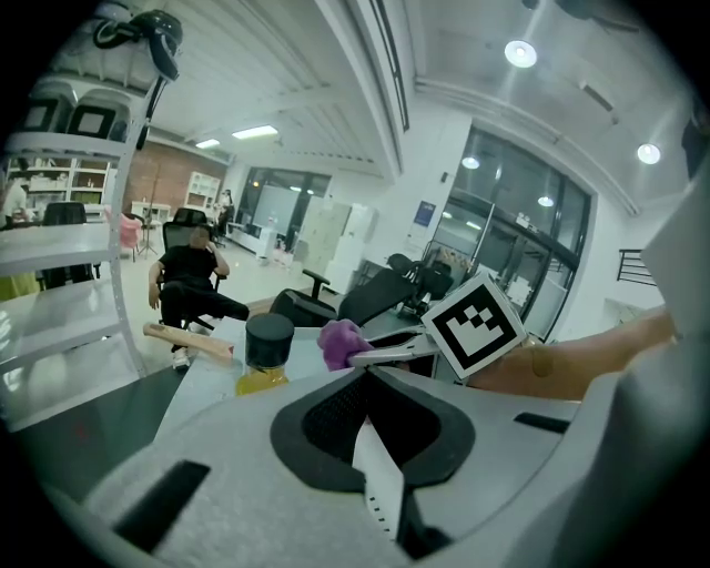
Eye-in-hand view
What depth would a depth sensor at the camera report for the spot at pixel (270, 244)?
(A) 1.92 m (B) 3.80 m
(B) 3.80 m
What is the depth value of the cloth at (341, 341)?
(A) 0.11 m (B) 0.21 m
(B) 0.21 m
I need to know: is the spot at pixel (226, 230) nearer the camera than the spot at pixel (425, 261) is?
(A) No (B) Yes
(A) No
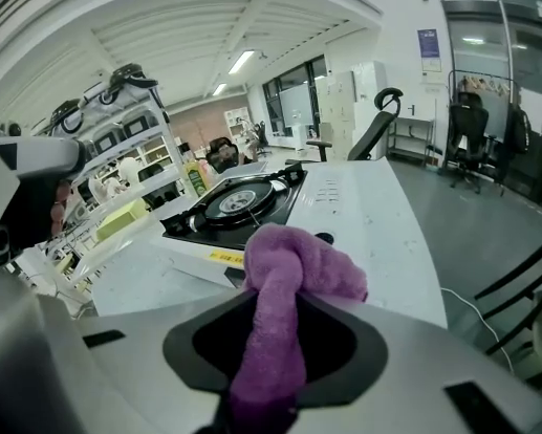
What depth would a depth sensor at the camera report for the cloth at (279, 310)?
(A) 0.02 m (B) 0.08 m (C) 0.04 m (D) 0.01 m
(B) 0.08 m
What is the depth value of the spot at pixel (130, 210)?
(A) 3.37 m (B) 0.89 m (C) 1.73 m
(C) 1.73 m
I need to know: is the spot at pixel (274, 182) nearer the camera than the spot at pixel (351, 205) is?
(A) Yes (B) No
(B) No
